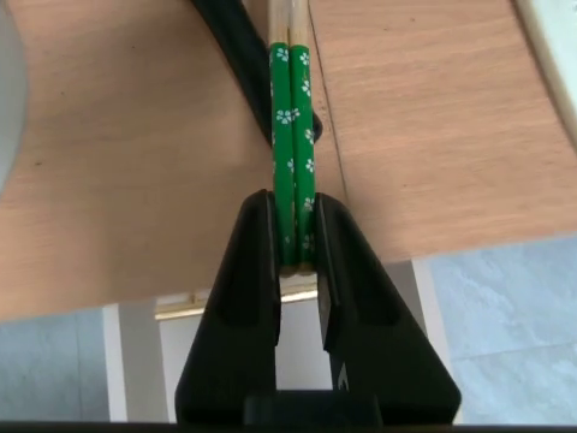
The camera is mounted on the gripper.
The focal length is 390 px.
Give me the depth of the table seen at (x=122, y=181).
16.6 centimeters.

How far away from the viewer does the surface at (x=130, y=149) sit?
16.8 centimeters.

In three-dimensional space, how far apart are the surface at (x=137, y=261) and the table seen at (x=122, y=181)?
3.5 centimeters.

